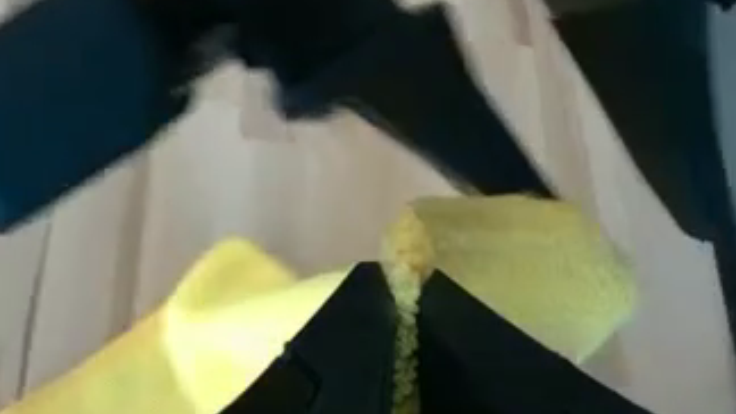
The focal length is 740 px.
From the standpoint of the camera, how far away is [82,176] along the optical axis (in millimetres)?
106

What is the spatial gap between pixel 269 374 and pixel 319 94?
5.5 cm

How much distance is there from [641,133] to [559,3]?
33mm

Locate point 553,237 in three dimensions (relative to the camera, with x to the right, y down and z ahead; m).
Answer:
(0.032, 0.005, 0.131)

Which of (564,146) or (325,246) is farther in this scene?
(564,146)

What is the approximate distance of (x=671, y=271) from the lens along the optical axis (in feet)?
1.376

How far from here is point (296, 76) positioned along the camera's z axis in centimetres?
11.5

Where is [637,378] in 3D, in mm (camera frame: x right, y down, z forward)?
(138, 88, 392)

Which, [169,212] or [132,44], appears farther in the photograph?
[169,212]

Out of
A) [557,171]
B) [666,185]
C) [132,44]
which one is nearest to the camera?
[132,44]

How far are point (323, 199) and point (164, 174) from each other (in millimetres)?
83

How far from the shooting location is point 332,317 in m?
0.085

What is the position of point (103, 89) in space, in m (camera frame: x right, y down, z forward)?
(-0.039, -0.017, 0.104)

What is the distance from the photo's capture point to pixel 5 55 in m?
0.103

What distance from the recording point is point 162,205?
36.5cm

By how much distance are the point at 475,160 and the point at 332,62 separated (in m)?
0.032

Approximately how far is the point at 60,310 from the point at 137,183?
7.2 centimetres

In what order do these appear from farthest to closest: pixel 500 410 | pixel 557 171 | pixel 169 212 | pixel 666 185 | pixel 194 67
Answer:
pixel 557 171, pixel 169 212, pixel 666 185, pixel 194 67, pixel 500 410

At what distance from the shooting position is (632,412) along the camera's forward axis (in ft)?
0.215

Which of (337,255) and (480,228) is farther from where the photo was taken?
(337,255)

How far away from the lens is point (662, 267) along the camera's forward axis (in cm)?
41.9

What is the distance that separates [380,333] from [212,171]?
309 mm

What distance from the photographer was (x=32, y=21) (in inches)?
4.10
